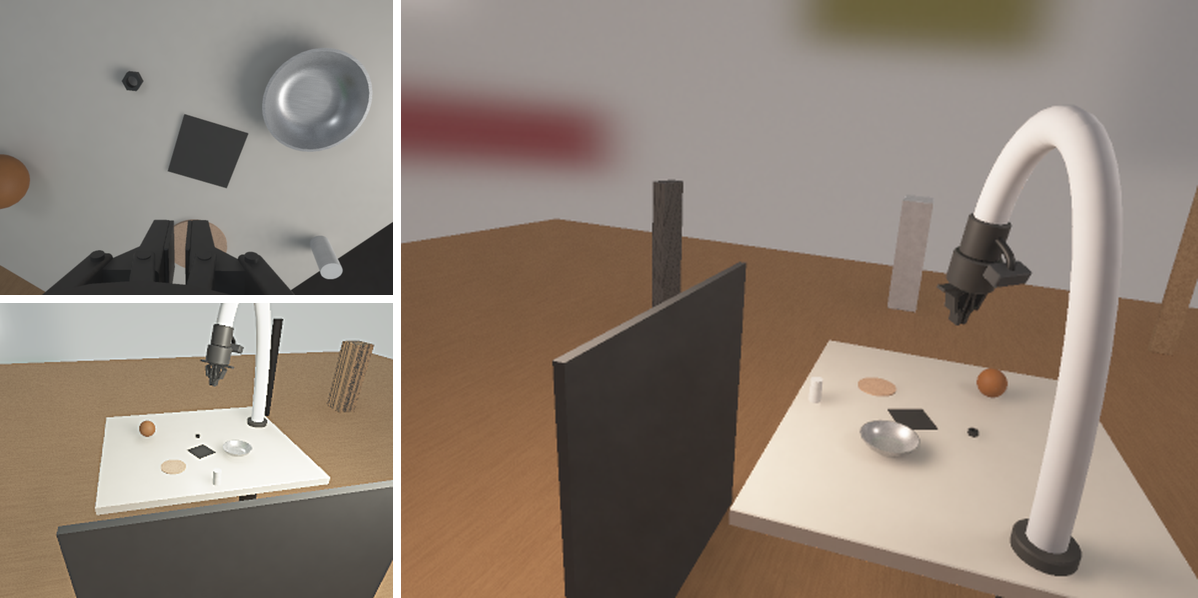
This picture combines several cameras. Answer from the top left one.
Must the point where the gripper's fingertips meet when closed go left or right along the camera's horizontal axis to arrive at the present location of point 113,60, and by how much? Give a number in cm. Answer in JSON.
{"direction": "left", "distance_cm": 8.5}

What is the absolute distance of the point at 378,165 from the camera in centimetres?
36.8

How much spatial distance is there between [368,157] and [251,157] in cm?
13.8

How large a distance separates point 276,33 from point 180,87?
0.115 meters

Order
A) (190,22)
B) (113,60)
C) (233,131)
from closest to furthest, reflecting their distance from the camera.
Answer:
1. (190,22)
2. (113,60)
3. (233,131)

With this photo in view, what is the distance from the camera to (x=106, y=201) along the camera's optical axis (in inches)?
16.34

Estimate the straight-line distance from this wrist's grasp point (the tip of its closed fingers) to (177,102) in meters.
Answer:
0.240

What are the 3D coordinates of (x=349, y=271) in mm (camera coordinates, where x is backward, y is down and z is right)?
(-714, 288, 357)

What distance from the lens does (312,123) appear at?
347 millimetres

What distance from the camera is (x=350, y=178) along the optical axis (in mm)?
378

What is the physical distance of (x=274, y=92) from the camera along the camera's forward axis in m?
0.328

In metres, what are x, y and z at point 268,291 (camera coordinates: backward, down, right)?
(-0.083, 0.039, 0.020)

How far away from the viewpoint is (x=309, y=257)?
1.419 feet

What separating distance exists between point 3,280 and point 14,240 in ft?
4.009

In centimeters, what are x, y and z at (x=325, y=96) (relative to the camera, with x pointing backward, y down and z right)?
(-33.4, -5.6, 14.1)

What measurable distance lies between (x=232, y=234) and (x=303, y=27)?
27.4 cm

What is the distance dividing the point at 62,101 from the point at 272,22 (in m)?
0.251

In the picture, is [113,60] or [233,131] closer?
[113,60]

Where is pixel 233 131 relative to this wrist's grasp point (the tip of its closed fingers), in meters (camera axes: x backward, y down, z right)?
(-0.228, -0.061, 0.050)

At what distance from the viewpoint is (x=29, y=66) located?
34.5 centimetres

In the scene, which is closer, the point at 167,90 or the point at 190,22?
the point at 190,22

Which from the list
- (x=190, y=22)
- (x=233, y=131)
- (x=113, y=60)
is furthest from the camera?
(x=233, y=131)

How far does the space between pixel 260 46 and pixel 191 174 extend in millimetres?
171

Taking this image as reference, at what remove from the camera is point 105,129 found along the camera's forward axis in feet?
1.219

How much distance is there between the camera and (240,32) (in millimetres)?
317
